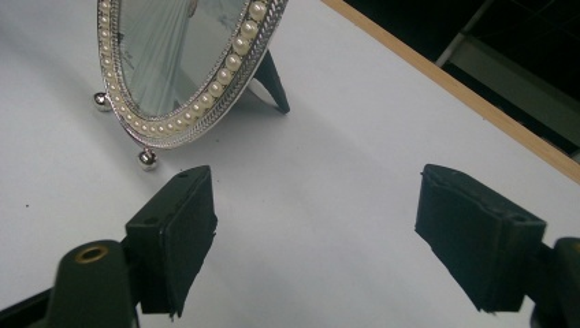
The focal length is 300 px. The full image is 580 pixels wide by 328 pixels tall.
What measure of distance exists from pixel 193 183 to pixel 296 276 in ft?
0.350

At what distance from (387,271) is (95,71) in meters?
0.245

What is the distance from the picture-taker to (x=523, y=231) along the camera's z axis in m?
0.064

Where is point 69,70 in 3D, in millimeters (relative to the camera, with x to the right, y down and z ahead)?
(-154, -66, 206)

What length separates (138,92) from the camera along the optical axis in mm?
174

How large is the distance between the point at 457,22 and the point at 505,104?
510 millimetres

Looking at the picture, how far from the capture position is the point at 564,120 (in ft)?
4.861

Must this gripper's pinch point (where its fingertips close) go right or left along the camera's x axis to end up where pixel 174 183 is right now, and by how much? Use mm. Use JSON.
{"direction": "left", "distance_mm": 41}

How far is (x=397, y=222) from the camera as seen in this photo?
216 millimetres

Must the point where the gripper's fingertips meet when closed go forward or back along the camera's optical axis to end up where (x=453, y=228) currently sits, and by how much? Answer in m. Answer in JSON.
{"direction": "back", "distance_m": 0.032}

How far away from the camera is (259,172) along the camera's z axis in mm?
203

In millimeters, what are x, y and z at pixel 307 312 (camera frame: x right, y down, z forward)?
(10, 79, 158)

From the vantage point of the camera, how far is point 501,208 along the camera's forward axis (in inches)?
2.70

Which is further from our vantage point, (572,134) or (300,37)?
(572,134)

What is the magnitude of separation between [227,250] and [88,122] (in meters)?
0.121

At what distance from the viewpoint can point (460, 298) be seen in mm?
194

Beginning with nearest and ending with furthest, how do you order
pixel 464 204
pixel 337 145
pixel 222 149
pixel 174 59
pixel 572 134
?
1. pixel 464 204
2. pixel 174 59
3. pixel 222 149
4. pixel 337 145
5. pixel 572 134

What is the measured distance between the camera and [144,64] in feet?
0.551

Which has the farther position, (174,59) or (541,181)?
(541,181)

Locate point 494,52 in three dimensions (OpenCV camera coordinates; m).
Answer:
(1.019, -0.557, 1.456)

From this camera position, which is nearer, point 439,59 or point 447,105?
point 447,105

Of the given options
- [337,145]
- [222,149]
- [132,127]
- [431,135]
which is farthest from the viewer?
[431,135]

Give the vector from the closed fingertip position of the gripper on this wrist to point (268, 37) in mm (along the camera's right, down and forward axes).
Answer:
(-17, -60, 7)

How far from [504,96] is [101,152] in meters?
1.890

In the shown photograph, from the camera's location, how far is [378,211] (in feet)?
0.709

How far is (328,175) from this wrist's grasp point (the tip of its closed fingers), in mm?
111

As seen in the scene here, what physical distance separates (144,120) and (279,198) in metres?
0.094
